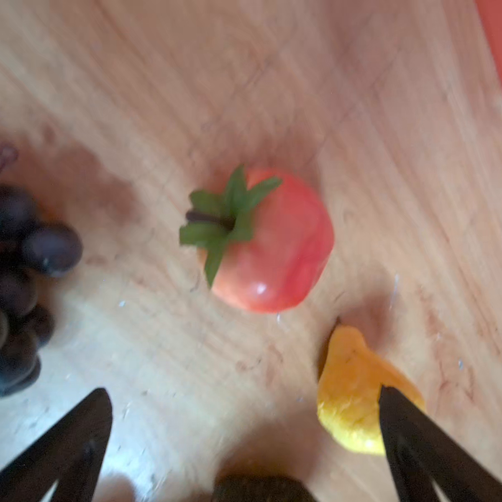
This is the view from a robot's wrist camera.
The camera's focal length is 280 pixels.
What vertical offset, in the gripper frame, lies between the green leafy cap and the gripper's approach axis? 4.6 centimeters up.
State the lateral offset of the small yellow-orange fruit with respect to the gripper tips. 5.8 centimeters right.
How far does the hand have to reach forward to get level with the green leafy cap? 3.5 centimeters.
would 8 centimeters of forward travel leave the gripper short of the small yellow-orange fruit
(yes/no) No.
